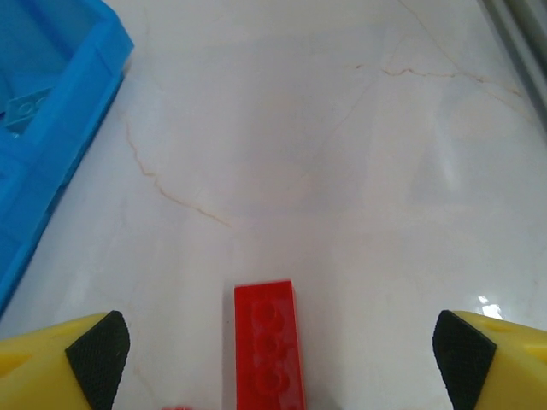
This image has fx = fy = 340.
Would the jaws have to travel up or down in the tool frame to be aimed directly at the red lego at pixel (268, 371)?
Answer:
Down.
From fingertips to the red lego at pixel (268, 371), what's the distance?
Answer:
About 0.084 m.
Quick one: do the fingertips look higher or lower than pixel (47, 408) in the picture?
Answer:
Higher.
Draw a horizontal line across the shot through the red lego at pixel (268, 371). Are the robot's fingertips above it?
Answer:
Yes.
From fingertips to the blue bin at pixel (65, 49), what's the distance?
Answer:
About 0.340 m.
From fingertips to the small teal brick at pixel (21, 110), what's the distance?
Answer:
About 0.311 m.
